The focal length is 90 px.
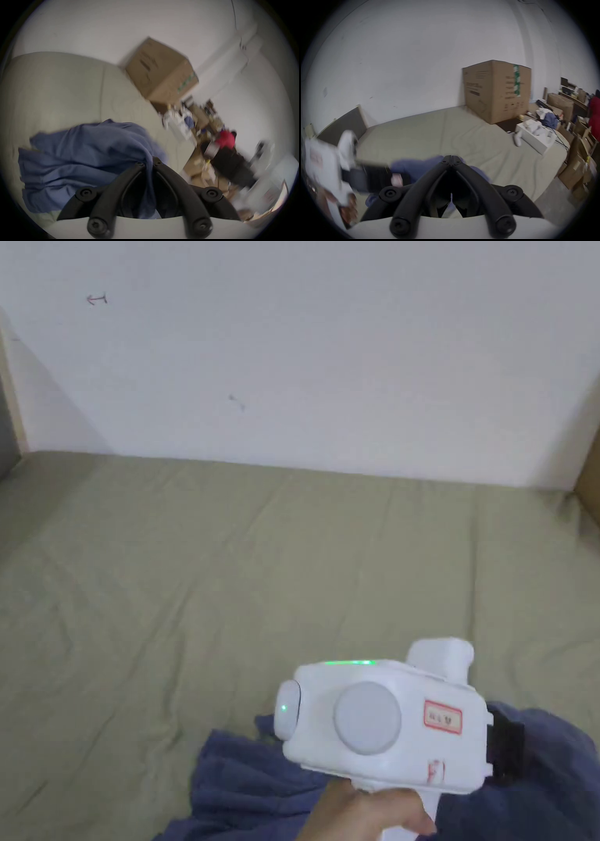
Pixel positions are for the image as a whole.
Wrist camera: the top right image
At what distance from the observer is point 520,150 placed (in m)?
0.38

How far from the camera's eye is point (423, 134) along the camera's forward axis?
25.69 inches

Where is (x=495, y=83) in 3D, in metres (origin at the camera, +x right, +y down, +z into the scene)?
(0.311, -0.248, 0.533)

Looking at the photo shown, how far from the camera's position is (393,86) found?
88.9 centimetres

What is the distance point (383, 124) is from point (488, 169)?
1251 mm

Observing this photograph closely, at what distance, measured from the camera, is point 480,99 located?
0.76 meters

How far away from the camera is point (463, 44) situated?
33.87 inches

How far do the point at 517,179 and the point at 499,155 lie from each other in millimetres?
162

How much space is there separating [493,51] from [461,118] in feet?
3.71

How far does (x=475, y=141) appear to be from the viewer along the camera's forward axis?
0.52 m

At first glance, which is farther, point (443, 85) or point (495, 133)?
point (443, 85)

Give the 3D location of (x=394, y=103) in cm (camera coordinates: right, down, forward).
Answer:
(-71.1, -20.4, 97.2)

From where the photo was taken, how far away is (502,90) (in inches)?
22.19

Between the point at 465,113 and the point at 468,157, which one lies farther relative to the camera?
the point at 465,113

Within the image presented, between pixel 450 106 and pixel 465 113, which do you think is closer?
pixel 465 113

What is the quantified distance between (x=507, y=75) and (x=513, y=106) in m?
0.28

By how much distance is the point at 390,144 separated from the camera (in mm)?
562
